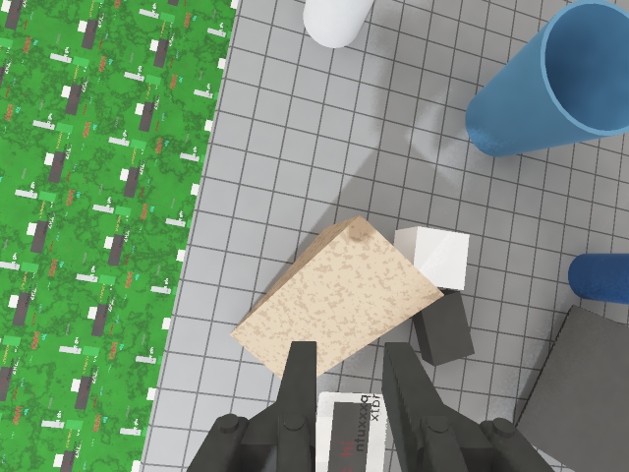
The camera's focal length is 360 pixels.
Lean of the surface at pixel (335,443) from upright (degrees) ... 90
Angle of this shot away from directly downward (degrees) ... 11
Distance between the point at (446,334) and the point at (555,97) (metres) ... 0.167
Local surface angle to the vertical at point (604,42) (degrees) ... 8
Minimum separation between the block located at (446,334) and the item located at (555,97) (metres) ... 0.113
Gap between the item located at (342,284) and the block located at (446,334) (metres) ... 0.023
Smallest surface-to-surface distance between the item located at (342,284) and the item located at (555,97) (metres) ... 0.124
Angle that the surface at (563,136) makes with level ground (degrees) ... 82
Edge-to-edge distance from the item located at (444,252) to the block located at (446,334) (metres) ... 0.005
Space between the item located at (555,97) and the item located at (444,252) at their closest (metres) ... 0.075
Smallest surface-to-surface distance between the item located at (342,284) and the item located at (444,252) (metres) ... 0.005
